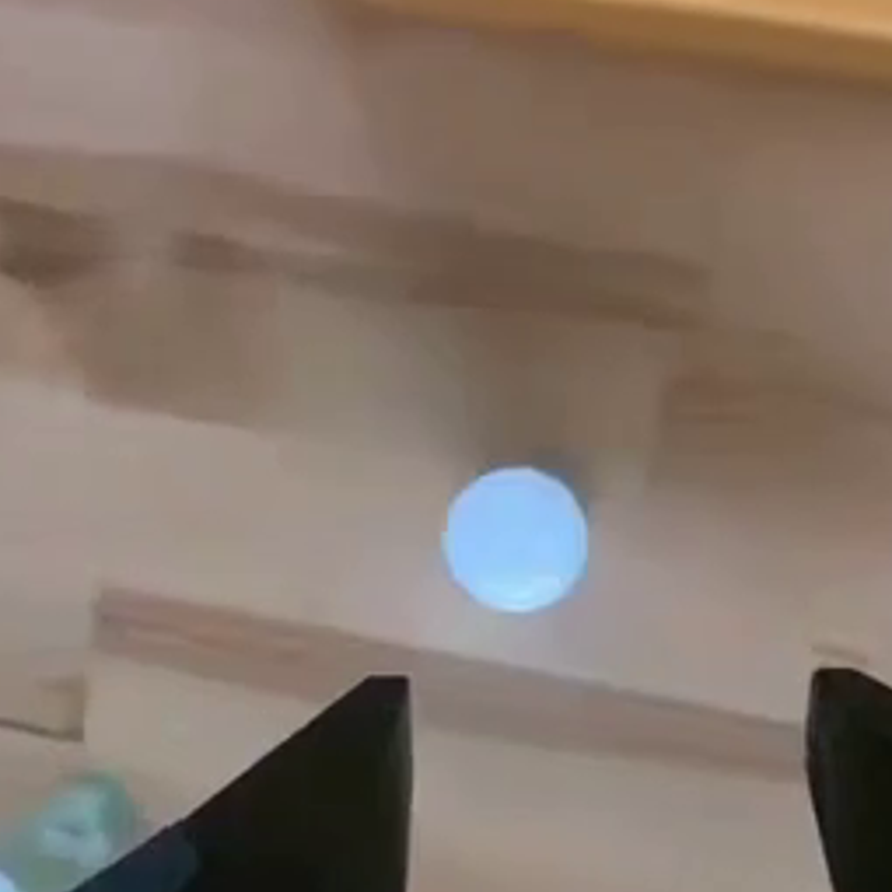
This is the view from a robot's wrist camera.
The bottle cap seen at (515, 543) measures 2.6 centimetres across.
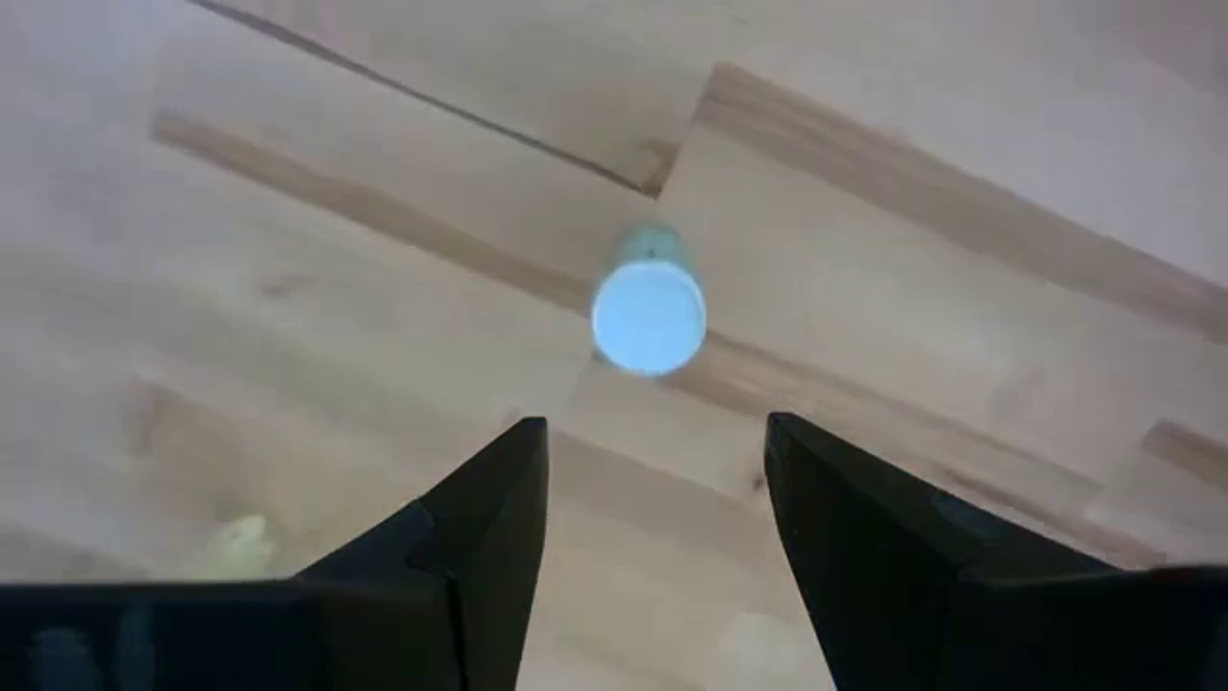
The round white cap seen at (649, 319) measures 2.5 centimetres across.
